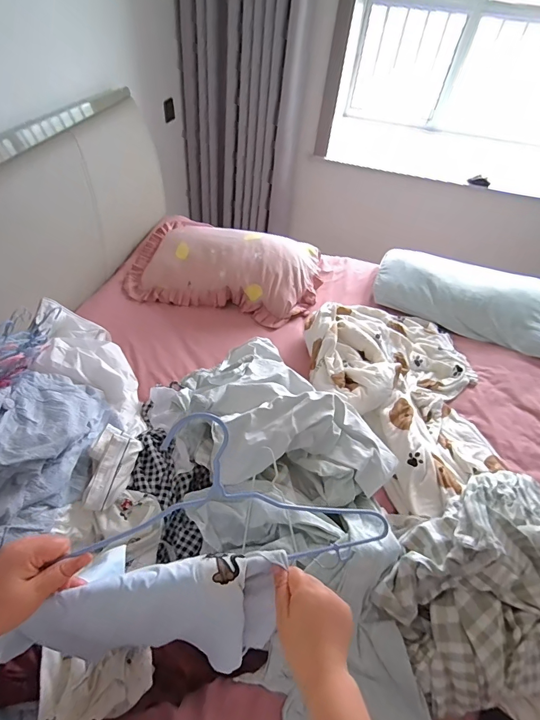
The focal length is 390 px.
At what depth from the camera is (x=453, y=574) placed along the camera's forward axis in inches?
28.50

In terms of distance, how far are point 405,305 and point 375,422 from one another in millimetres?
607

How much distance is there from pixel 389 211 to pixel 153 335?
1.536 metres

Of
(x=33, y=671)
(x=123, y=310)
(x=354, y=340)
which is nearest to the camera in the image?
(x=33, y=671)

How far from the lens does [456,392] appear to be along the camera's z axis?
129.5 cm

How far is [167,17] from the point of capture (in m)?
1.886

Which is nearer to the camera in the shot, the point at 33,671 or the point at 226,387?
the point at 33,671

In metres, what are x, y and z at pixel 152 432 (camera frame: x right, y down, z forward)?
(-0.306, 0.190, 0.983)

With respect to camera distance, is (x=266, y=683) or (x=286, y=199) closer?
(x=266, y=683)

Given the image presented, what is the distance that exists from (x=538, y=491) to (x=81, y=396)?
1171mm

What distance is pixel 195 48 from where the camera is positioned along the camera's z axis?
199.9 cm

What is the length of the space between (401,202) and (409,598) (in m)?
1.985

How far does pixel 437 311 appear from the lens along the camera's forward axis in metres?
1.488

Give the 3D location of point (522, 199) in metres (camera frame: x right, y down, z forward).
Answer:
(1.346, -0.849, 2.242)

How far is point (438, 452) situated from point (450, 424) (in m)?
0.152

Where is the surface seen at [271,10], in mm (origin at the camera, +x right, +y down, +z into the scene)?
(-1, -1524, 1849)

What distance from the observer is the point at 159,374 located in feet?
4.104

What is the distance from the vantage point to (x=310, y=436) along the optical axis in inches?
35.32

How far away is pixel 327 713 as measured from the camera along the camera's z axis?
0.341 metres

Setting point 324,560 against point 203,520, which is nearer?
point 324,560

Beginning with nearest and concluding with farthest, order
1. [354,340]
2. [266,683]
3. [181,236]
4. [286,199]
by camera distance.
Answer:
1. [266,683]
2. [354,340]
3. [181,236]
4. [286,199]

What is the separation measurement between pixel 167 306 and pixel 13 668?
1115 mm

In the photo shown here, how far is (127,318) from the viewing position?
1.384 m
